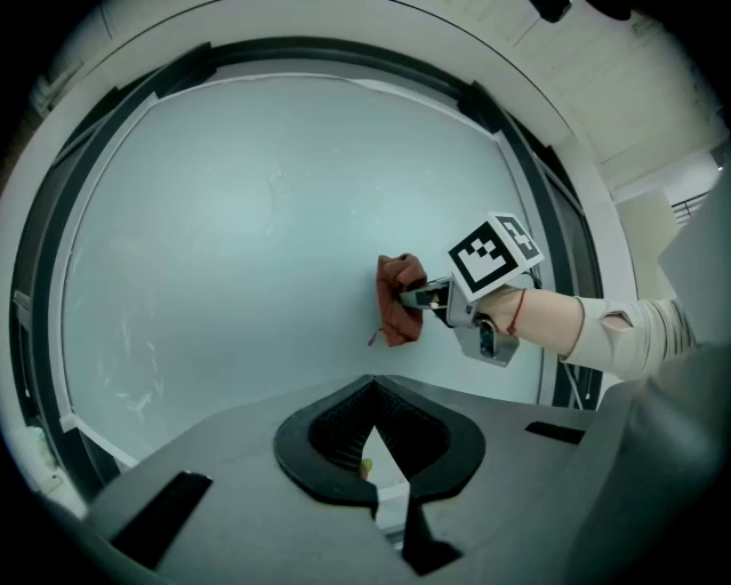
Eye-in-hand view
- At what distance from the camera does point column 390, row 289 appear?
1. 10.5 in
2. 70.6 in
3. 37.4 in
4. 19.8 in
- 1
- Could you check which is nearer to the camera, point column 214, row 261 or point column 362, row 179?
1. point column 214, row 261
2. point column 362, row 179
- 1
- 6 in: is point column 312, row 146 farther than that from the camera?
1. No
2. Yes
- 2
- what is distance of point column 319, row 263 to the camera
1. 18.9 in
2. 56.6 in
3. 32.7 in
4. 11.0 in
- 4
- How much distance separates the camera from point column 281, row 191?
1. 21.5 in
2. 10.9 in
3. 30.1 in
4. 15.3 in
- 2
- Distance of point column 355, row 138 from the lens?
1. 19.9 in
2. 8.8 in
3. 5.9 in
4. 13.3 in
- 4
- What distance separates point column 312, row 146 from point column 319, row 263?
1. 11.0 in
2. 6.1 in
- 1
